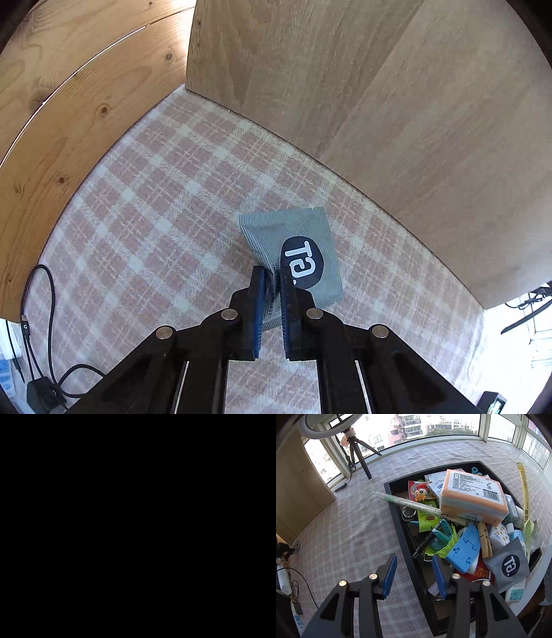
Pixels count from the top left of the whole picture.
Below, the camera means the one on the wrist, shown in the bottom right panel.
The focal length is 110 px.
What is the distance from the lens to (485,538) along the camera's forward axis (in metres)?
0.130

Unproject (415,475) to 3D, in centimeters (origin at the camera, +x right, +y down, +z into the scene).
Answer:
(0.4, -13.5, 24.7)

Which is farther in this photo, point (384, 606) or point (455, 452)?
point (455, 452)

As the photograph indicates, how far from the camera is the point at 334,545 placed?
9.75 inches

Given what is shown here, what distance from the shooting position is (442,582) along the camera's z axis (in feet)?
0.243

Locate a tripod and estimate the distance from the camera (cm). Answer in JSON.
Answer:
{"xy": [358, 450], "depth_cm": 25.3}

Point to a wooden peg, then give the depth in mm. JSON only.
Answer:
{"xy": [484, 541], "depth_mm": 129}

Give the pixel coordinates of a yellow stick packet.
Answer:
(524, 488)

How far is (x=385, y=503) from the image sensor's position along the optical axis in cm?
27.6

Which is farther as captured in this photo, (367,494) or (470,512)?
(367,494)

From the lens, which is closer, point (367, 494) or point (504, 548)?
point (504, 548)

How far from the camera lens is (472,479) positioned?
0.144 metres

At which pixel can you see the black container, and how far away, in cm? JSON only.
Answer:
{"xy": [396, 520], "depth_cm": 19.3}

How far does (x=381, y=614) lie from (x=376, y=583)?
178 mm

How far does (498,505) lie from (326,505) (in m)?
0.534

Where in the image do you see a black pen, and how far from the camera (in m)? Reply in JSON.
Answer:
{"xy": [426, 539], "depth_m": 0.172}

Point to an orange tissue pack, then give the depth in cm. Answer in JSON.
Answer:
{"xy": [472, 498], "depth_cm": 12.4}

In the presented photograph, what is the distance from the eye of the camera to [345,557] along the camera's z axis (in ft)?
0.750

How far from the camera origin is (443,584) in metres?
0.070

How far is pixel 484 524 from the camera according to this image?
0.143m

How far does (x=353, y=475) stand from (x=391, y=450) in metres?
0.216

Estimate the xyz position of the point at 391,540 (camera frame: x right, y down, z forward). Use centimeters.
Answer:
(-5.1, 2.5, 23.1)

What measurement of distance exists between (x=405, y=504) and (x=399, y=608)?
20.9cm
